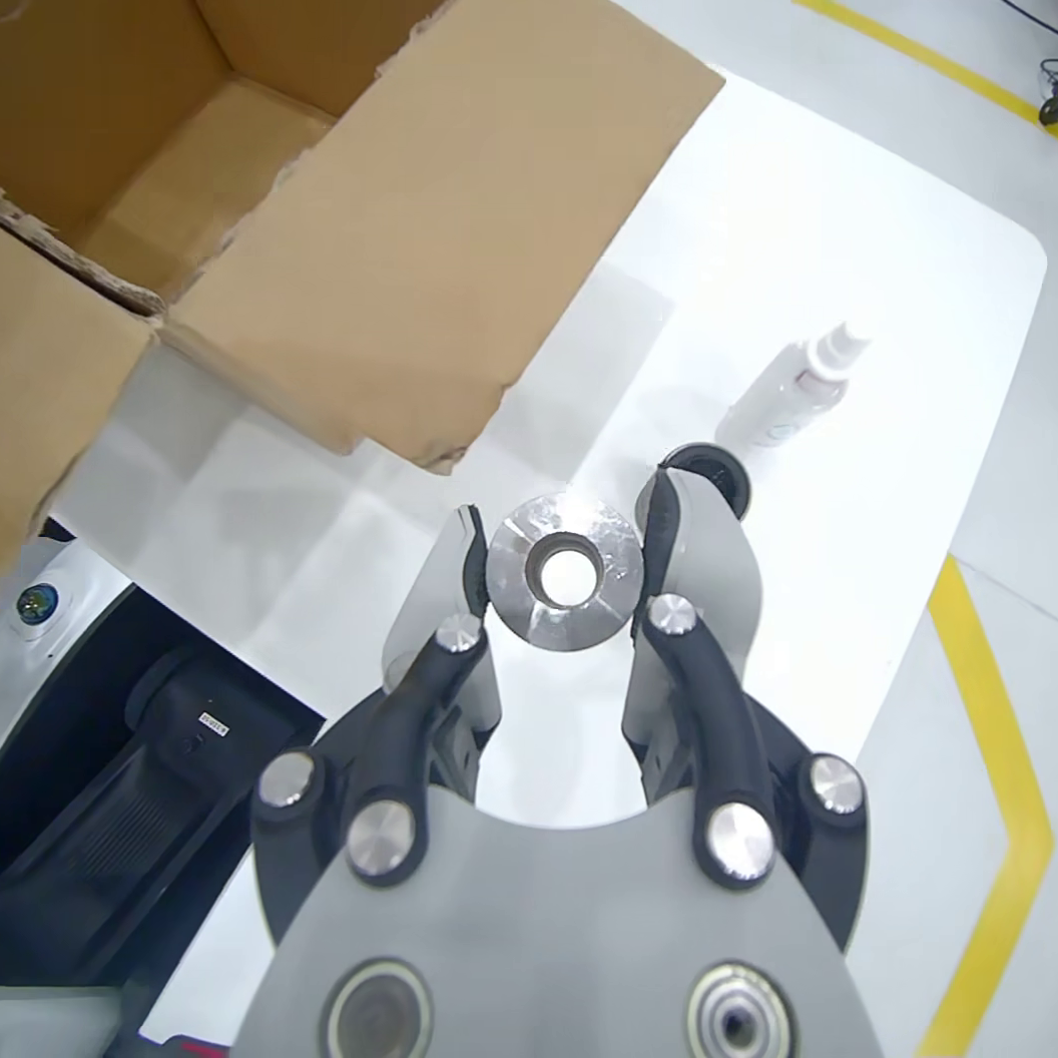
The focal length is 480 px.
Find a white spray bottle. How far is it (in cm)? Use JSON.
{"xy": [798, 389], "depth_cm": 23.0}
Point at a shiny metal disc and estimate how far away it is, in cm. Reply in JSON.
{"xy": [564, 581], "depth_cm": 11.0}
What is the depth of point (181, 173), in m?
0.353
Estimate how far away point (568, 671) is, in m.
0.296
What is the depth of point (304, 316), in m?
0.170
